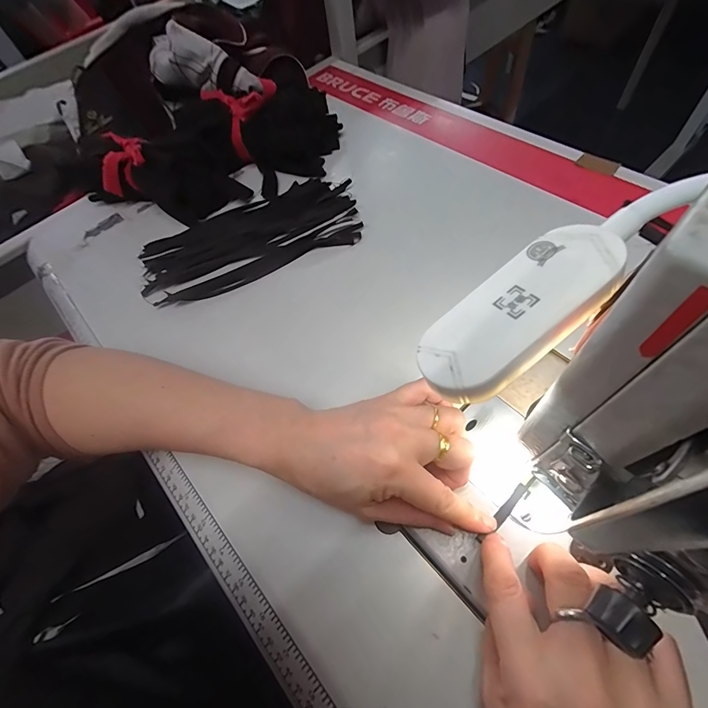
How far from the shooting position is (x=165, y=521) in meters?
0.54

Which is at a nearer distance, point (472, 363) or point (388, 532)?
point (472, 363)

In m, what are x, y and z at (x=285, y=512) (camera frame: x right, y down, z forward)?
(-0.048, 0.112, 0.259)

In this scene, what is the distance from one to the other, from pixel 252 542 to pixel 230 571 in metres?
0.02

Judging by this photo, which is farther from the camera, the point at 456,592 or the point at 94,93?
the point at 94,93

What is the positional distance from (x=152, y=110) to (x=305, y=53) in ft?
0.85

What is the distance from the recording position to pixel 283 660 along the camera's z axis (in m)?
0.23

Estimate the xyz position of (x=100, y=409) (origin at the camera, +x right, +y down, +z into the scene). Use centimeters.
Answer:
(-16.3, 3.6, 23.6)

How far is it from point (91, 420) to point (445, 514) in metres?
0.23

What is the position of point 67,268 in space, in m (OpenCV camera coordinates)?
(-0.331, -0.099, 0.426)

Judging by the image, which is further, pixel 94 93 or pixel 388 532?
pixel 94 93

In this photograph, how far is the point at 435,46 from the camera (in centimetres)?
62.5

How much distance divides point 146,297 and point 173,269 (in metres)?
0.04

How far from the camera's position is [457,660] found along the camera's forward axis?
20.8 cm

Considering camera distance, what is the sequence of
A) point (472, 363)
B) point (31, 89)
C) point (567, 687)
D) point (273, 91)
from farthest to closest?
point (31, 89) > point (273, 91) > point (567, 687) > point (472, 363)

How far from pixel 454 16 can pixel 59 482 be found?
0.97m

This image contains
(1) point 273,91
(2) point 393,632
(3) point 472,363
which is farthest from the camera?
(1) point 273,91

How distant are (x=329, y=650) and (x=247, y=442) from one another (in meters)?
0.13

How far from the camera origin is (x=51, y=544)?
526 millimetres

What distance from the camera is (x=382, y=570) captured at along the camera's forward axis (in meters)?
0.23

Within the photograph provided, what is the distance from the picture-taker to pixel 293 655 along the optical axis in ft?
0.73

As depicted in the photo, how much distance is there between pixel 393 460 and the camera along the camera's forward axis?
0.21m

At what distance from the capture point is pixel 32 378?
22.7 cm
